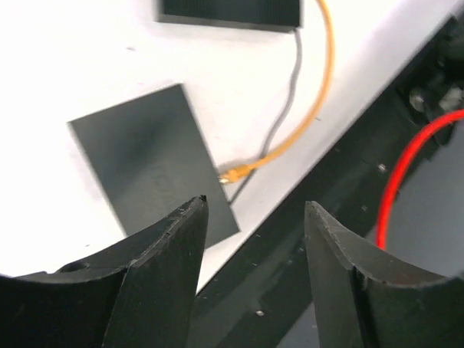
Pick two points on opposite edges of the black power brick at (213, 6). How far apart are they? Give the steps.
True size ~ 13.6 cm
Edges: (158, 6), (300, 6)
Size in the image = 300 - 158 = 142 px
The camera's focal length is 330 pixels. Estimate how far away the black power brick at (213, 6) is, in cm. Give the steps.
Distance from the camera = focal length * true size / size in the image = 330 * 13.6 / 142 = 31.6 cm
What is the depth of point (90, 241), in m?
0.310
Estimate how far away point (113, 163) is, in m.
0.284
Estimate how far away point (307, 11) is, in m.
0.363
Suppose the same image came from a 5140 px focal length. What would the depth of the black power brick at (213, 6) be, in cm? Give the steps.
Distance from the camera = focal length * true size / size in the image = 5140 * 13.6 / 142 = 492.3 cm
